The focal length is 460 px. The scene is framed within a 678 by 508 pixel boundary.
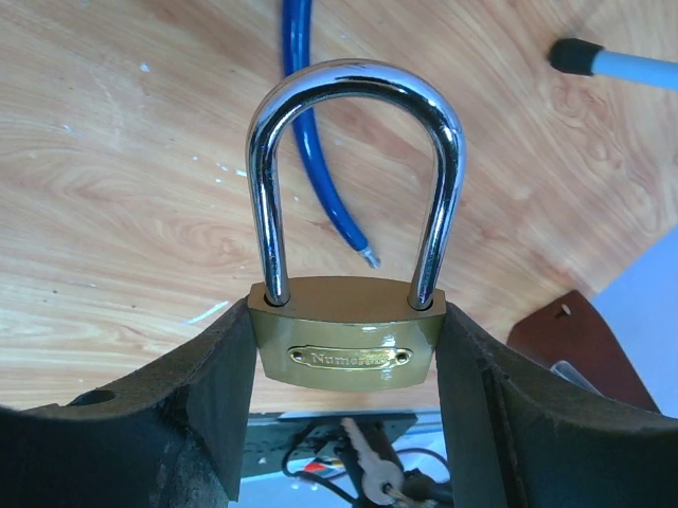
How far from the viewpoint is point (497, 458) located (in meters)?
0.083

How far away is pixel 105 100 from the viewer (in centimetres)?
18.7

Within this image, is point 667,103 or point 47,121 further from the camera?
point 667,103

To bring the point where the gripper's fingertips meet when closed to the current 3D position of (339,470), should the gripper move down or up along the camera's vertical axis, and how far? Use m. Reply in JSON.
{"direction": "down", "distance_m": 0.263}

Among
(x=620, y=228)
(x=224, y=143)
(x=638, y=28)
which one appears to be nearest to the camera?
(x=224, y=143)

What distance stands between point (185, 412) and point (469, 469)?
6.4 centimetres

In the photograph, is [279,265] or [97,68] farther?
[97,68]

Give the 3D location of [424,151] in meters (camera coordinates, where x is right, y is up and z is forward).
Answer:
(0.054, 0.064, 0.288)

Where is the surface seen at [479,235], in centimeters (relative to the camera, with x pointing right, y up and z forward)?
(11.9, 1.6, 38.6)

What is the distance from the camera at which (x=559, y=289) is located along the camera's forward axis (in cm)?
55.2

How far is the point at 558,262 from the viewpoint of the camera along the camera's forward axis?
49.9 centimetres

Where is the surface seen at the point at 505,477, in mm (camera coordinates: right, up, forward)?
(29, -39, 79)

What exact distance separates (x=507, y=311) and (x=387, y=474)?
231 mm

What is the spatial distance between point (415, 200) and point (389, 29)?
4.84 inches

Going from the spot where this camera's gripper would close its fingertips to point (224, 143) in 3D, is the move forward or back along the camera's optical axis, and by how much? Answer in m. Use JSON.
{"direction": "forward", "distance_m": 0.075}

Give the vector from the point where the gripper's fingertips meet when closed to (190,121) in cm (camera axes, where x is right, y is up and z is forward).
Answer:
(-7.0, 7.9, 6.0)

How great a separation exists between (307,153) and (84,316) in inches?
6.06

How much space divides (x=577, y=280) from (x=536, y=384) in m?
0.549

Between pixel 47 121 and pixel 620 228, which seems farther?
pixel 620 228

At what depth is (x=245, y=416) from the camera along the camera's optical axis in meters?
0.120

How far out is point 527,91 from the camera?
293mm

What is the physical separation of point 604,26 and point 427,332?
0.268m

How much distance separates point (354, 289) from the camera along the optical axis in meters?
0.138

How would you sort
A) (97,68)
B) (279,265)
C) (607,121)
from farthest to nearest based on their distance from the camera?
(607,121) > (97,68) > (279,265)

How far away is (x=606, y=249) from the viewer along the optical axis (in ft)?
1.758

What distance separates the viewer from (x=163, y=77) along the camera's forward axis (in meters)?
0.191

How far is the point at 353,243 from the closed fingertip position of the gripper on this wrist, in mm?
155
